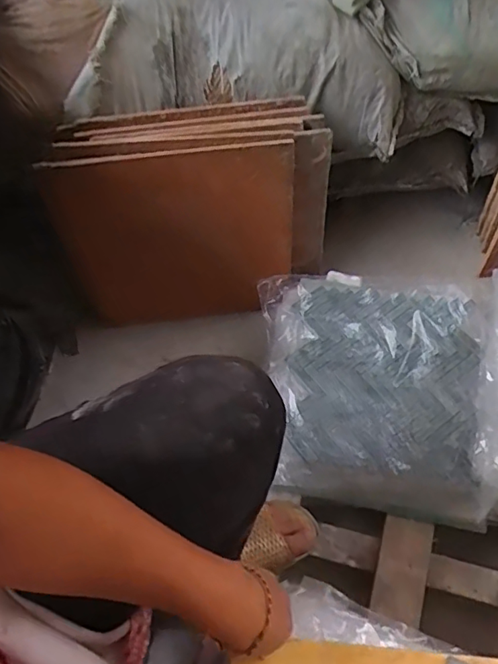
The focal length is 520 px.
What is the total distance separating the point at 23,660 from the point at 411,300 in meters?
0.632

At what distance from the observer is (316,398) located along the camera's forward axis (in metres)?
0.731

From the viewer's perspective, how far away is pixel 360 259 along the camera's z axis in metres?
0.989

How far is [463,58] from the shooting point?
0.690 metres

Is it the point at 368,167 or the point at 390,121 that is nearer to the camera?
the point at 390,121

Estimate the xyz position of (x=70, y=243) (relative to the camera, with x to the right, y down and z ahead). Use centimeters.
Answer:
(-26.4, -13.2, 77.8)

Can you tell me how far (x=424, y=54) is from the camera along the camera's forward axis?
2.269 ft

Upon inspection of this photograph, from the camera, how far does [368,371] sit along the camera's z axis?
0.737m

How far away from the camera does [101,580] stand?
0.336 m

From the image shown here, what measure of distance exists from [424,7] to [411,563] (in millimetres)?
735

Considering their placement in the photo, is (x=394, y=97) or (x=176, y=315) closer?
(x=394, y=97)

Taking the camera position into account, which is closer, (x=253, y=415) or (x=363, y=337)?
(x=253, y=415)

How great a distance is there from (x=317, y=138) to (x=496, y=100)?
32.1cm

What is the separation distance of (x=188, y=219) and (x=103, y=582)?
52.7 cm

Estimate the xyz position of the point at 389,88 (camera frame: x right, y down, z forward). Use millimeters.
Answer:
(188, -325, 702)

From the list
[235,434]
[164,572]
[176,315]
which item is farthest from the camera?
[176,315]

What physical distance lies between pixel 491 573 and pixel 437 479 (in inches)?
6.62

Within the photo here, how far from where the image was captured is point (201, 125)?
2.115 ft

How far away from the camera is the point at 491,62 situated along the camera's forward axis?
0.699m

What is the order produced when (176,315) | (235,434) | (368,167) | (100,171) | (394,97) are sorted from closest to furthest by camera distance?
(235,434)
(100,171)
(394,97)
(368,167)
(176,315)

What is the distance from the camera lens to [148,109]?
623 mm

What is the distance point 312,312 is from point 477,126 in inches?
15.06

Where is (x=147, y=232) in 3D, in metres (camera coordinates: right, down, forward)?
(-0.149, -0.147, 0.771)
